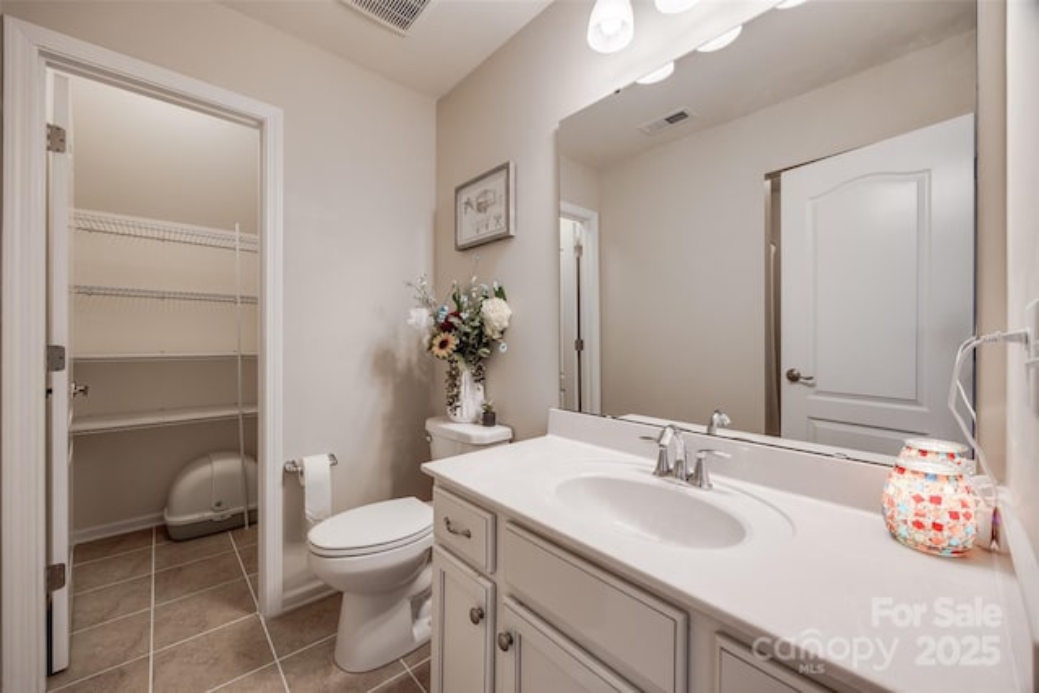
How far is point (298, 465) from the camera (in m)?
1.707
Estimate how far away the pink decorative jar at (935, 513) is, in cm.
64.9
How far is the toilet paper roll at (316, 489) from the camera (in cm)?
169.3
